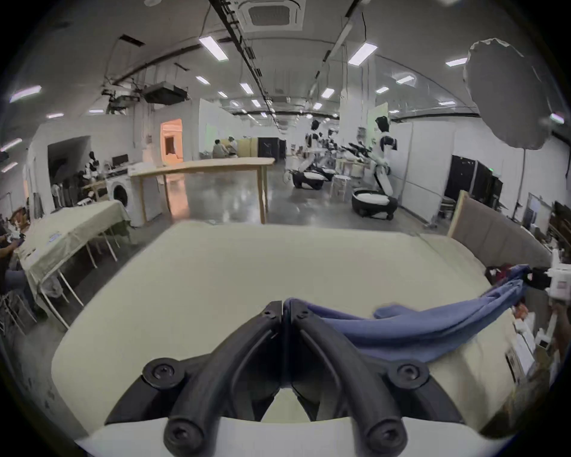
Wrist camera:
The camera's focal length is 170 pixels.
Which has more distance from the camera: the spot at pixel (158, 200) or the spot at pixel (331, 277)?
Between the spot at pixel (331, 277) and the spot at pixel (158, 200), the one lying at greater depth is the spot at pixel (158, 200).
Which lies at a shorter distance from the camera: the spot at pixel (313, 210) or the spot at pixel (251, 274)?
Comparing the spot at pixel (313, 210) and the spot at pixel (251, 274), the smaller distance from the camera belongs to the spot at pixel (251, 274).
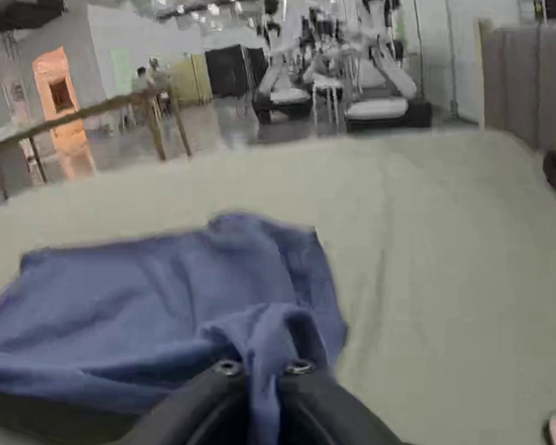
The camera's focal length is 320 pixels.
Which has more distance from the camera: the spot at pixel (343, 246) or the spot at pixel (424, 31)?
Between the spot at pixel (424, 31) and the spot at pixel (343, 246), the one lying at greater depth is the spot at pixel (424, 31).
Which lies at a shorter distance from the camera: the spot at pixel (407, 212) or the spot at pixel (165, 165)?
Comparing the spot at pixel (407, 212) and the spot at pixel (165, 165), the smaller distance from the camera belongs to the spot at pixel (407, 212).
